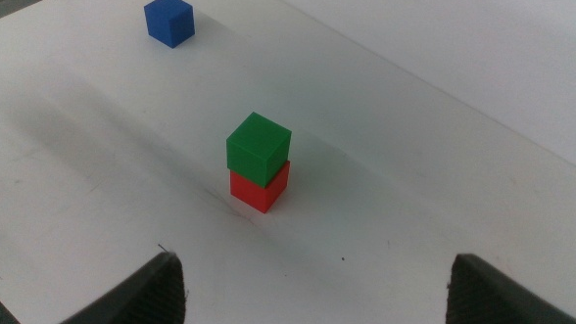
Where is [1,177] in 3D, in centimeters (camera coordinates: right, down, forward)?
(-32.6, 1.8, 50.5)

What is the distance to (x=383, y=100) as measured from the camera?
670 millimetres

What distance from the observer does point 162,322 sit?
0.332 ft

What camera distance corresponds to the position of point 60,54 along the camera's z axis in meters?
0.64

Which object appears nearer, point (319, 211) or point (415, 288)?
point (415, 288)

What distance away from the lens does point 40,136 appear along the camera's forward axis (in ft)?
1.80

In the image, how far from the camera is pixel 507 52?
1.979 feet

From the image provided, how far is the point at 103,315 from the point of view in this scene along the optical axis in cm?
8.3

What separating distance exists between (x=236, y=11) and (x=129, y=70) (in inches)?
8.95

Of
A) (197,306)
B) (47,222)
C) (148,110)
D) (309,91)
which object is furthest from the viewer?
(309,91)

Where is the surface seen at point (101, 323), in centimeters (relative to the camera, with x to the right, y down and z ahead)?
(-3.4, 2.9, 8.0)

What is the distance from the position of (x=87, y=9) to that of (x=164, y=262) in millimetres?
726

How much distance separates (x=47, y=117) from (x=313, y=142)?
0.34m

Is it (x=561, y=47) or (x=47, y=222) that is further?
(x=561, y=47)

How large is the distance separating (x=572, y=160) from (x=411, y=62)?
270 mm

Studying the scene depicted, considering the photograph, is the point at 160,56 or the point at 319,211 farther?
the point at 160,56

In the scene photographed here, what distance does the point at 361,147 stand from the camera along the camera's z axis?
23.79 inches

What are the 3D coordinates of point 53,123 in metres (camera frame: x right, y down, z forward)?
(-0.296, -0.048, 0.562)

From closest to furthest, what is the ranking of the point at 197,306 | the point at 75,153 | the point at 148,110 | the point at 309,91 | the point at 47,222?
the point at 197,306 → the point at 47,222 → the point at 75,153 → the point at 148,110 → the point at 309,91

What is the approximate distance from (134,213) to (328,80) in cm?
35.0

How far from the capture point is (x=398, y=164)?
23.32 inches

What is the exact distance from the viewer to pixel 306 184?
55.2cm

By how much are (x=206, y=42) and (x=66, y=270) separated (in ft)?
1.32
